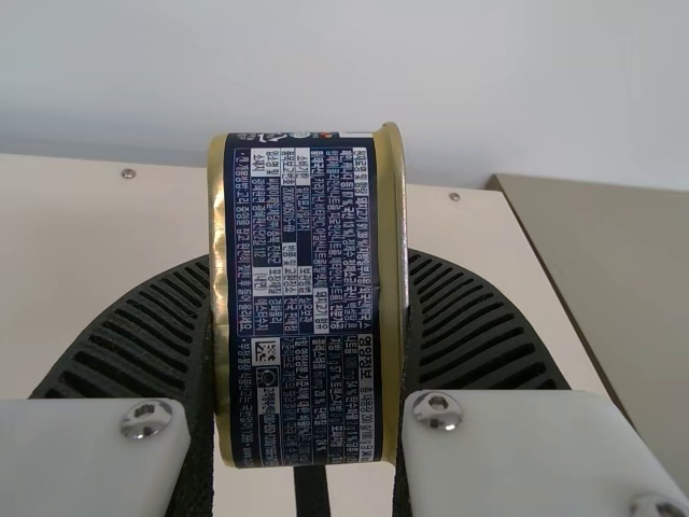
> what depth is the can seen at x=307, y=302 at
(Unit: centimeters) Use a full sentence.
From where the picture was taken, the can seen at x=307, y=302 is about 9.3cm away.
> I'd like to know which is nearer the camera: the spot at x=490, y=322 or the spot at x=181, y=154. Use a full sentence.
Between the spot at x=490, y=322 and the spot at x=181, y=154, the lens is nearest to the spot at x=490, y=322.
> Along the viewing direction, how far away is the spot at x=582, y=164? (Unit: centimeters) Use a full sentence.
Measured from the camera, the spot at x=582, y=164 is 65.2cm away.
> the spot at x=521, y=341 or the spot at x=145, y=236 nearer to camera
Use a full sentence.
Comparing the spot at x=521, y=341 and the spot at x=145, y=236, the smaller distance from the camera belongs to the spot at x=521, y=341.
